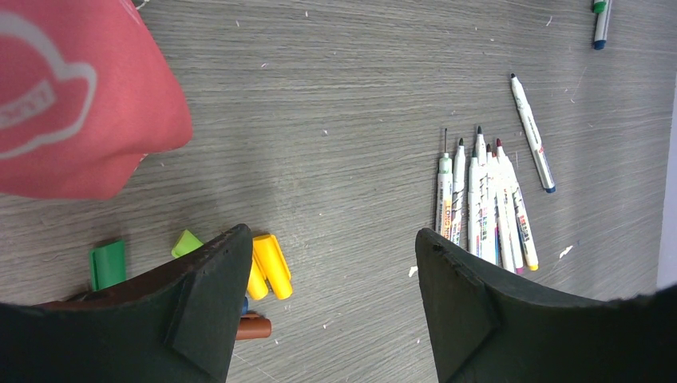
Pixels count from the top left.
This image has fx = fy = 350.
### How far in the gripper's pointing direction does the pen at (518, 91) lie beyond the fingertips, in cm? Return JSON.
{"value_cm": 18.3}

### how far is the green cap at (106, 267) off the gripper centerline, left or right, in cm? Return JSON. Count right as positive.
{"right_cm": -10.5}

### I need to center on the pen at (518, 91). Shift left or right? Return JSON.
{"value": "right"}

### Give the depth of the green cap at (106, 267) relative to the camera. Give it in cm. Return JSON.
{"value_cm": 15.8}

